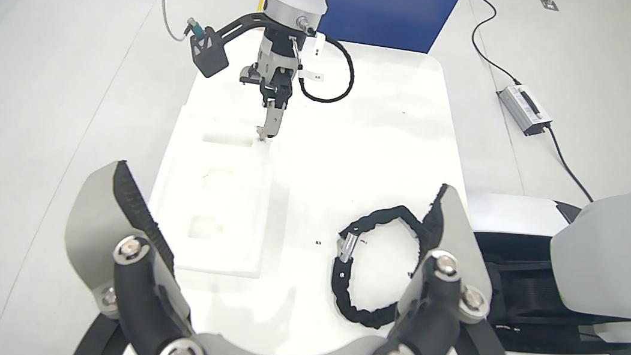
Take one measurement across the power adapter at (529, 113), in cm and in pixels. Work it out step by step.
Real size: about 28.7 cm
Opposite edges: (509, 86), (542, 132)
Size in the image = sqrt((542 - 509)^2 + (132 - 86)^2) = 57 px
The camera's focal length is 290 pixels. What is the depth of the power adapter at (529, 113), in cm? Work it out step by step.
Distance = focal length * real size / size in the image = 290 * 28.7 / 57 = 146.0 cm
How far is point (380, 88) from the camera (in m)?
0.677
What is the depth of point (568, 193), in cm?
128.2
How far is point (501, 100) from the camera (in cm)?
151.5
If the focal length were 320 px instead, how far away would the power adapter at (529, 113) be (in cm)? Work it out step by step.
Distance = focal length * real size / size in the image = 320 * 28.7 / 57 = 161.1 cm
